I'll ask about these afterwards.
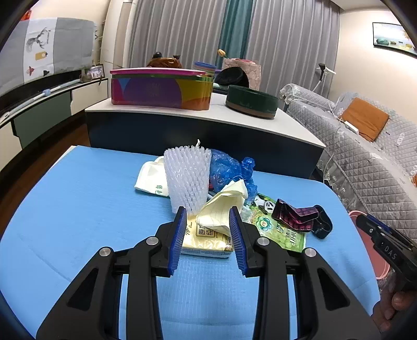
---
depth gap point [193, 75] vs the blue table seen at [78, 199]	7.3 cm.
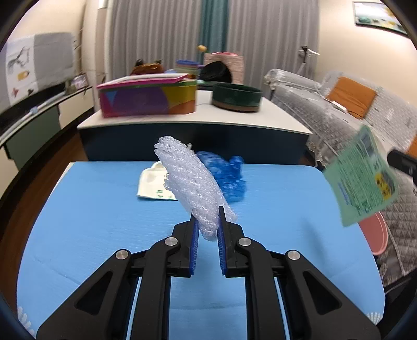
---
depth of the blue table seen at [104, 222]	21.8 cm.
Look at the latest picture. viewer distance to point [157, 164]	33.2 cm.
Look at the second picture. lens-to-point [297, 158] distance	38.0 cm.
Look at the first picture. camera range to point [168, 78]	27.9 cm.
